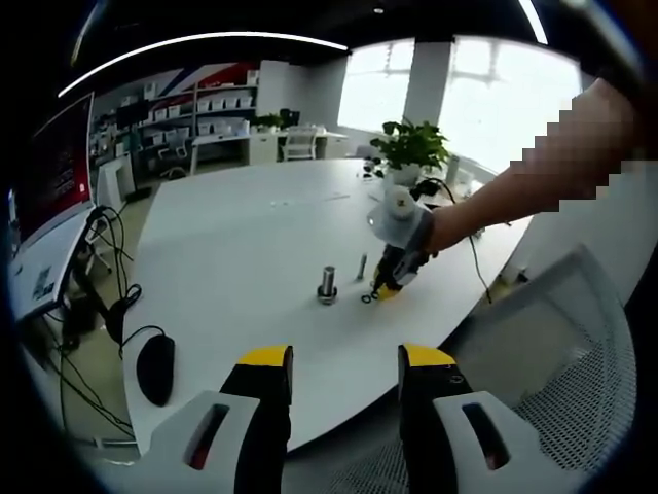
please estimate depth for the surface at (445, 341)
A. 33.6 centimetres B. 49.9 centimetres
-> A
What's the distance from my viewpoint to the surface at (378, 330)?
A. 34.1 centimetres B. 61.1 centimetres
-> A
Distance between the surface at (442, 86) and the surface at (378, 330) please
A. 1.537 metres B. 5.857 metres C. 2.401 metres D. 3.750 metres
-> D
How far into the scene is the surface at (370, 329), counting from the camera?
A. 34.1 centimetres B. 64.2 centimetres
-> A
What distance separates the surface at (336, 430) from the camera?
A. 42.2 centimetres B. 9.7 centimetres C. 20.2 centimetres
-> C
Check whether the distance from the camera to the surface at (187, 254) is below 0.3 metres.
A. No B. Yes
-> A
